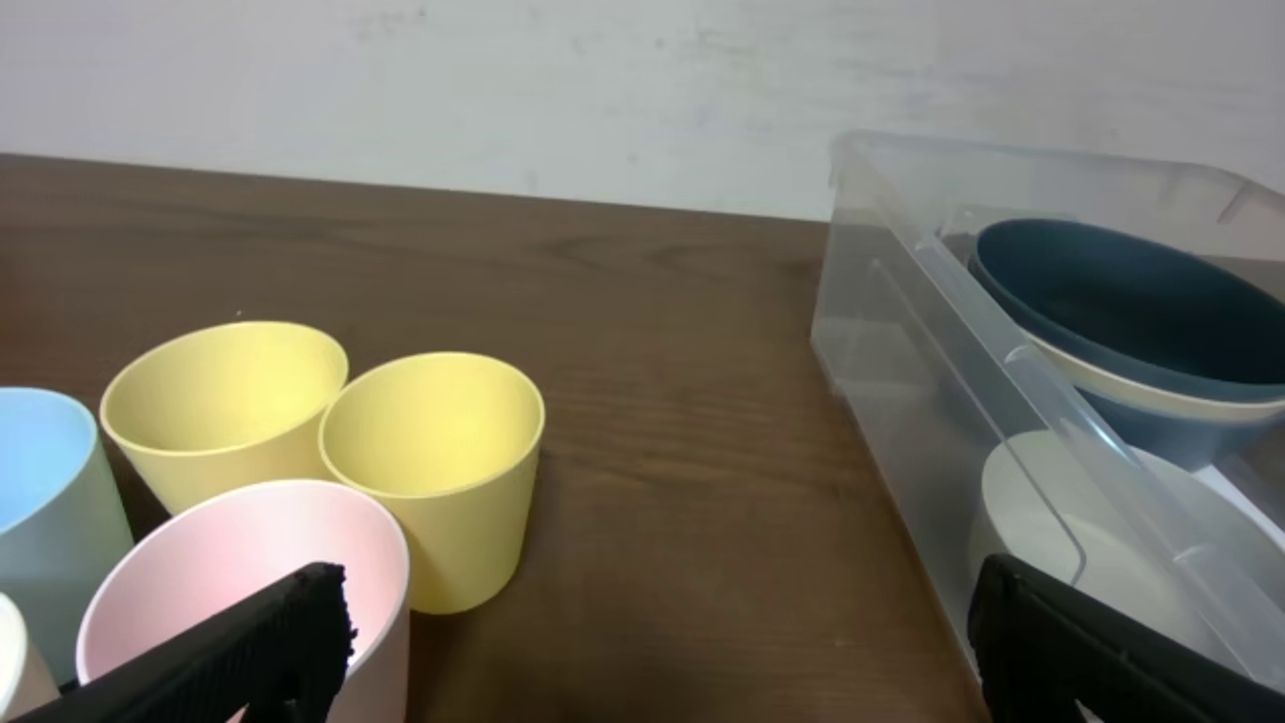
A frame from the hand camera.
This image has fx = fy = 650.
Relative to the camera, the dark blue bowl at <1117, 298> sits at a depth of 406 millimetres.
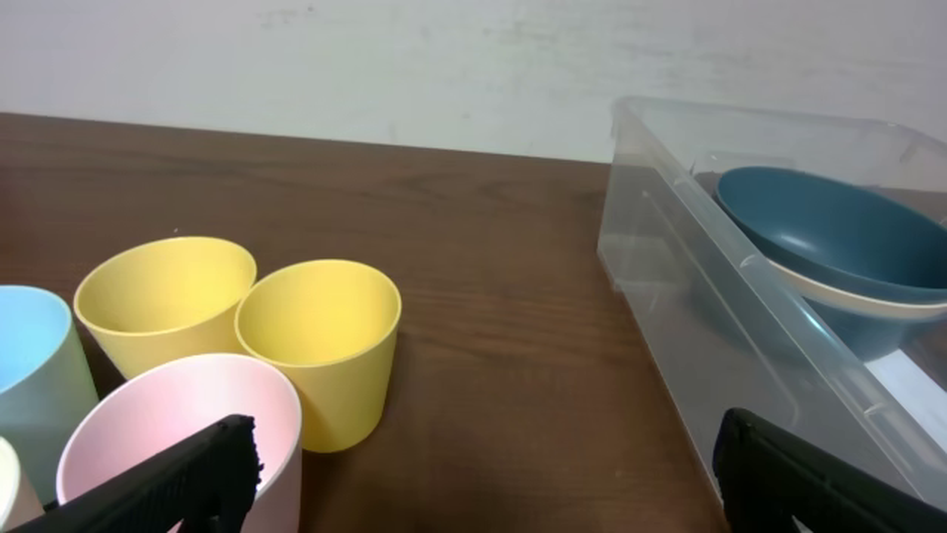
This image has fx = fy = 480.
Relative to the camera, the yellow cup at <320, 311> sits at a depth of 274 millimetres.
